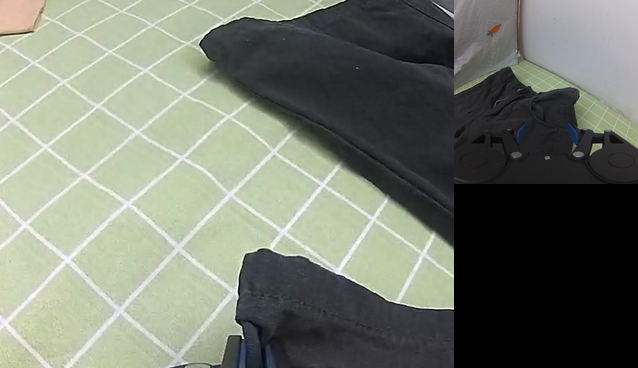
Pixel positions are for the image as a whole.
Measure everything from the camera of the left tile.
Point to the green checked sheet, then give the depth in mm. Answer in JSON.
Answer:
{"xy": [8, 191], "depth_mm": 258}

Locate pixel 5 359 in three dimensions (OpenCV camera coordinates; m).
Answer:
(-0.112, 0.084, 0.200)

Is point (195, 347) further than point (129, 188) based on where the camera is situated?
No

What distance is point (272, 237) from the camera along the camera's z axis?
25.9cm

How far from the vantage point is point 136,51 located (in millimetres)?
344

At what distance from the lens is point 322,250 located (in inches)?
10.16

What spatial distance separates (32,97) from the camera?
0.305 meters

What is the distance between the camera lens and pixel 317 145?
0.306 metres

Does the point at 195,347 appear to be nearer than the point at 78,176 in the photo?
Yes

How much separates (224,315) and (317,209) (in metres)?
0.088

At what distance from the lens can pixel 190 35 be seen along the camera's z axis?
362 mm

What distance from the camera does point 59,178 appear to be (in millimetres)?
267

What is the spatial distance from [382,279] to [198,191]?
0.389ft

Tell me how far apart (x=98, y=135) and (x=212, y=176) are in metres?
0.080

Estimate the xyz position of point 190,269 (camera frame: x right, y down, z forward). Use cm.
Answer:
(-1.9, 4.5, 24.2)

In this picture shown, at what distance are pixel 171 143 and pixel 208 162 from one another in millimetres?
27

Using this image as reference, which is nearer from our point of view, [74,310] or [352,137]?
[74,310]

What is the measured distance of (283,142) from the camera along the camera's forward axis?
0.993 ft
